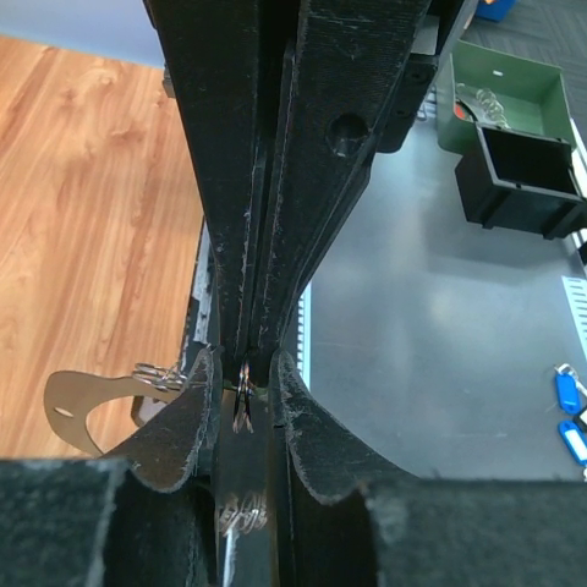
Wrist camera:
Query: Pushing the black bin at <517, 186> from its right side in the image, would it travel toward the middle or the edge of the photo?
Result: The middle
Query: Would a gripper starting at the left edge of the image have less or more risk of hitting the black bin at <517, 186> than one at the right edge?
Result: Less
